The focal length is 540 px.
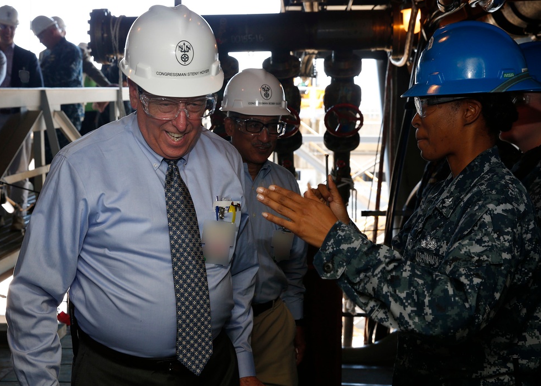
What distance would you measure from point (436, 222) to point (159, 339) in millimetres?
957

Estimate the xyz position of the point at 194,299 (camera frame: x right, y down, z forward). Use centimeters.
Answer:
(-25, 35, 176)

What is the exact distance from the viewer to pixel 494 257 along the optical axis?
4.23 feet

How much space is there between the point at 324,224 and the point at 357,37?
12.0 ft

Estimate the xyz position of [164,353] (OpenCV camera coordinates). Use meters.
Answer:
(-0.35, 0.53, 1.77)

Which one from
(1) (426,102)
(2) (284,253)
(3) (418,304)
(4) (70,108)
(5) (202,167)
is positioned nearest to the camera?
(3) (418,304)

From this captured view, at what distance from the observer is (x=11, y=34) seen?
5699 millimetres

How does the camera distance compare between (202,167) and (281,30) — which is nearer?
(202,167)

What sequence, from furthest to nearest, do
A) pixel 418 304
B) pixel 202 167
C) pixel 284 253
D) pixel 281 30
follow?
pixel 281 30 > pixel 284 253 > pixel 202 167 > pixel 418 304

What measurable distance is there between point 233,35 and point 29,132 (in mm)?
1945

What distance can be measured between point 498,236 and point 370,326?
15.5ft

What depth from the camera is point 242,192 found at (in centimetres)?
205

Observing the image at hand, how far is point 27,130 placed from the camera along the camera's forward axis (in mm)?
4603

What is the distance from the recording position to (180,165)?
1937mm

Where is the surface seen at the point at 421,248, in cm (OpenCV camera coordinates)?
(46, 17, 164)

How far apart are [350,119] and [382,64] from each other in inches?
115

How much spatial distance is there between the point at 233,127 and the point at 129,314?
151cm

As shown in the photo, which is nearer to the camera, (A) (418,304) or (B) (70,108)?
(A) (418,304)

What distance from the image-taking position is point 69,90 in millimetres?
5279

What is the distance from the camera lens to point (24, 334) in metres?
1.63

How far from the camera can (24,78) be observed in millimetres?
5627

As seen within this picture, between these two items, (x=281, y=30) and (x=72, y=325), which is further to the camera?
(x=281, y=30)

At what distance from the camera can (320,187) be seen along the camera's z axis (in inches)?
68.6
